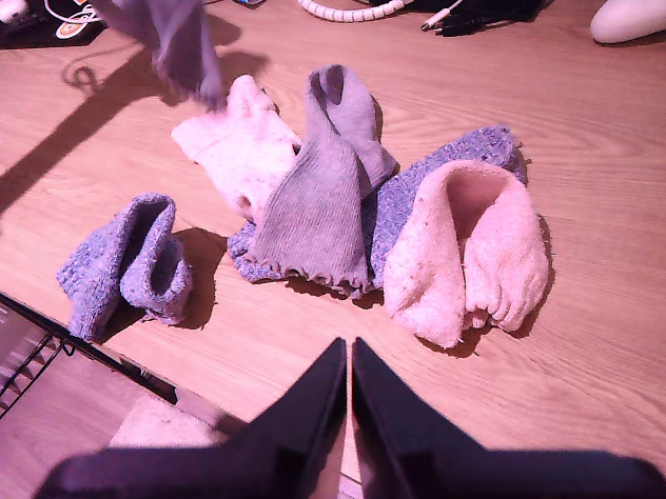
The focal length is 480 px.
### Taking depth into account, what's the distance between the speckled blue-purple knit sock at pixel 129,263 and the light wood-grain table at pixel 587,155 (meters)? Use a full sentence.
The distance from the speckled blue-purple knit sock at pixel 129,263 to the light wood-grain table at pixel 587,155 is 0.342 meters.

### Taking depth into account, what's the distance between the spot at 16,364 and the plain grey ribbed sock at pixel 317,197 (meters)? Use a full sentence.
The distance from the spot at 16,364 to the plain grey ribbed sock at pixel 317,197 is 1.418 meters.

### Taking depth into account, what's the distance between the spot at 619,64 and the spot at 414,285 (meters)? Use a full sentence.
The distance from the spot at 619,64 to the spot at 414,285 is 0.296 meters.

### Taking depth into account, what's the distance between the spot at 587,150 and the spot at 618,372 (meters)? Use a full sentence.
The distance from the spot at 587,150 to the spot at 618,372 is 0.174 meters.

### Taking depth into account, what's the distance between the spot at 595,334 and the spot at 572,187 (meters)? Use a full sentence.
The distance from the spot at 595,334 to the spot at 572,187 is 0.114 meters.

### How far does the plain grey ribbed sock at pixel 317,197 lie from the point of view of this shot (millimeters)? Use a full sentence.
The camera is separated from the plain grey ribbed sock at pixel 317,197 by 321 millimeters.

